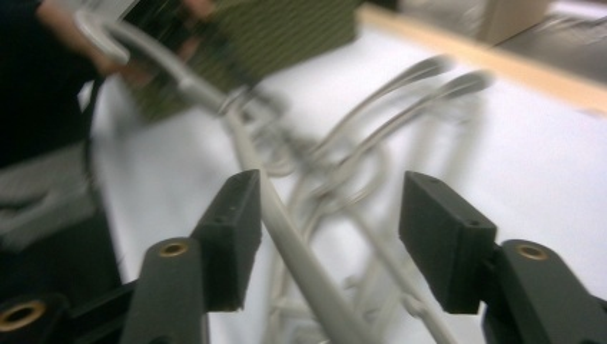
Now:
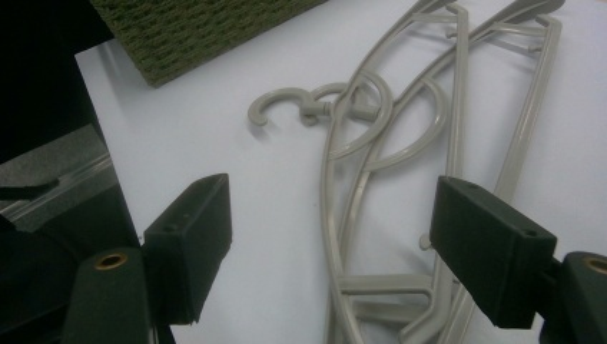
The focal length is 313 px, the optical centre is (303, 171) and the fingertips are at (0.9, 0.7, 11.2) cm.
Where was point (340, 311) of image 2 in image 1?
[272, 339]
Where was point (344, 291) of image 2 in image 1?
[282, 314]
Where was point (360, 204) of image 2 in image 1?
[306, 244]
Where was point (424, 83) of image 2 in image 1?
[375, 142]
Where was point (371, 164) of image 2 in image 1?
[321, 210]
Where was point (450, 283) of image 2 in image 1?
[362, 315]
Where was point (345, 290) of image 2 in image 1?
[284, 311]
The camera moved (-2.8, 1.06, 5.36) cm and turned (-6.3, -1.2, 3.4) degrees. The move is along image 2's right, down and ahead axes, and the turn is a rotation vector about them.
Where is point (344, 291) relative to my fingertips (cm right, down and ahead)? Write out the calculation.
Match in image 1: (282, 314)
Lens distortion: small
Without the rotation = (282, 314) rotated by (6.3, 1.2, -3.4) degrees = (296, 275)
Parallax in x = 296 − 344 = -48 px
Pixels from centre = 296 − 303 = -7 px
Depth = (focal length × move right − pixels from centre × move ahead) ÷ parallax = (313 × (-2.8) − (-7) × 5.36) ÷ (-48) = (-876.4 − (-37.52)) ÷ (-48) = -838.88 ÷ (-48) = 17.5 cm
Right of the camera = (x − centre x) × depth ÷ focal length = (344 − 303) × 17.5 ÷ 313 = 2.3 cm
Down from the camera = (y − centre y) × depth ÷ focal length = (291 − 171) × 17.5 ÷ 313 = 6.7 cm
From the fingertips = (right, down, depth) − fingertips = (2.3, 6.7, 17.5) − (0.9, 0.7, 11.2) = (1.4, 6.0, 6.3) cm
Between the fingers? no
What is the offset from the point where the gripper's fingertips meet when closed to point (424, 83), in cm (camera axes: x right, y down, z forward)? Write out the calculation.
Match in image 1: (375, 142)
Lens distortion: small
Without the rotation = (375, 142) rotated by (6.3, 1.2, -3.4) degrees = (380, 102)
Parallax in x = 380 − 424 = -44 px
Pixels from centre = 380 − 303 = 77 px
Depth = (focal length × move right − pixels from centre × move ahead) ÷ parallax = (313 × (-2.8) − 77 × 5.36) ÷ (-44) = (-876.4 − 412.72) ÷ (-44) = -1289.12 ÷ (-44) = 29.3 cm
Right of the camera ≈ 11.5 cm
Down from the camera ≈ -8.3 cm
From the fingertips = (right, down, depth) − fingertips = (11.5, -8.3, 29.3) − (0.9, 0.7, 11.2) = (10.6, -9.0, 18.1) cm
Between the fingers? no
